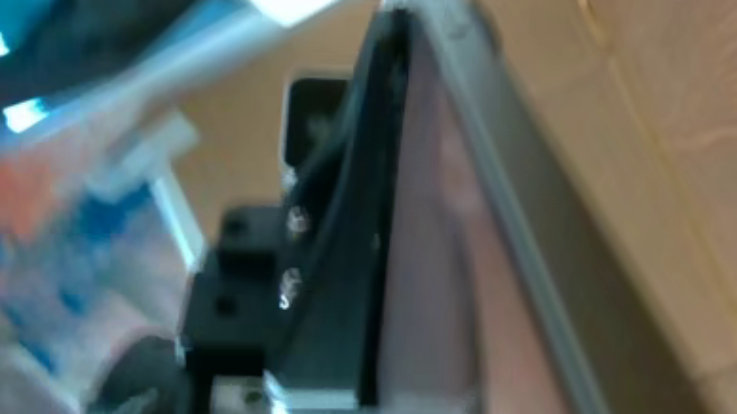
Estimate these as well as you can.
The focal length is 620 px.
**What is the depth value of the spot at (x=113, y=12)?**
70.8 centimetres.

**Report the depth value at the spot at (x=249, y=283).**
16.7 centimetres.

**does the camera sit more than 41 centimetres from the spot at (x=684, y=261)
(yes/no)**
Yes.

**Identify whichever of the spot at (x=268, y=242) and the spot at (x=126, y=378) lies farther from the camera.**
The spot at (x=126, y=378).

